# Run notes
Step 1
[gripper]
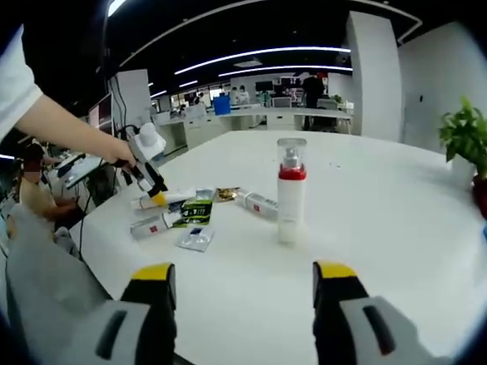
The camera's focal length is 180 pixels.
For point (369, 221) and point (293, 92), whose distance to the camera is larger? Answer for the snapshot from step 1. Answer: point (293, 92)
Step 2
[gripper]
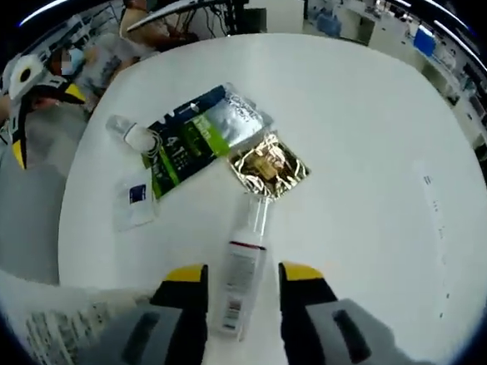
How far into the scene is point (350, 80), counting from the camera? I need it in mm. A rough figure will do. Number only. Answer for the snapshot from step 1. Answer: 4412
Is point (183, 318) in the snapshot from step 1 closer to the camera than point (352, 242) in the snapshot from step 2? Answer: no
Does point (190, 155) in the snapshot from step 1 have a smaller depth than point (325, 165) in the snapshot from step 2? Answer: no
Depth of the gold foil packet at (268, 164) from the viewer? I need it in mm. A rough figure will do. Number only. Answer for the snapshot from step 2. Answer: 171
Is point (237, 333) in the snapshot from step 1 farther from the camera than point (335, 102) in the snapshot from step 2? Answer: no
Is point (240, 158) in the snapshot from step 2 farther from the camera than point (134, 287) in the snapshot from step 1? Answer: yes
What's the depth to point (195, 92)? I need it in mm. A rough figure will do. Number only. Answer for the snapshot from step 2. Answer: 235
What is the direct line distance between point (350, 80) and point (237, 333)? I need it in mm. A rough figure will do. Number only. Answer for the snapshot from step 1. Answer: 6709
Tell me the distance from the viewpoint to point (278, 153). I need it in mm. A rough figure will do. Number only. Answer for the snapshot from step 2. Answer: 177
